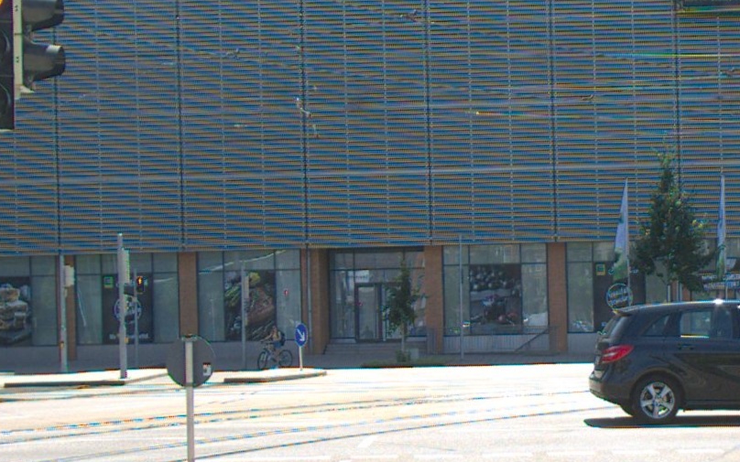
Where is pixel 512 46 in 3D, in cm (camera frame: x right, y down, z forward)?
(611, -760, 6392)

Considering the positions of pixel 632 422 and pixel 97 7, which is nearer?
pixel 632 422

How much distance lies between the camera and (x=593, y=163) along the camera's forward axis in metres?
63.1

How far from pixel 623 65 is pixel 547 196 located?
628 centimetres

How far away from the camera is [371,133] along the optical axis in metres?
64.6

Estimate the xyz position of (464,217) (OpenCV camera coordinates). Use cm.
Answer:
(407, -58, 6383)

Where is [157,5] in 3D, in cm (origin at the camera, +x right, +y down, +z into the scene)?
(-903, -921, 6622)

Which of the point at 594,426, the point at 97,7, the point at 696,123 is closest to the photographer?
the point at 594,426

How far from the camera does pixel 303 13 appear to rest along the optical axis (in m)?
65.4

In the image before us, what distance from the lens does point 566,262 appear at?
209 ft

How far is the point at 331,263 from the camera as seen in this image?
2650 inches

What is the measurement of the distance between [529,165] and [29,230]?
71.5 ft

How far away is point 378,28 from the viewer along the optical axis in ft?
213

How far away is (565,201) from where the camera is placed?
63186mm

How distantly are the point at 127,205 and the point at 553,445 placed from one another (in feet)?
168

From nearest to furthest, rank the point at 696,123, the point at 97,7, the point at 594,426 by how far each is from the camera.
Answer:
the point at 594,426 < the point at 696,123 < the point at 97,7

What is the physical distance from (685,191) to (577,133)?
524 cm

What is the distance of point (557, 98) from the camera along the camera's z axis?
63.5 meters

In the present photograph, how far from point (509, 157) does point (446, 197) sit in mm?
3199

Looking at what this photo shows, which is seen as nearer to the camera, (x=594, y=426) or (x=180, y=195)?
(x=594, y=426)

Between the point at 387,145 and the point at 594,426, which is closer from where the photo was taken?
the point at 594,426

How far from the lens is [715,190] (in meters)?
62.3

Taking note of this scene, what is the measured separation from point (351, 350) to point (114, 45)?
23.4m
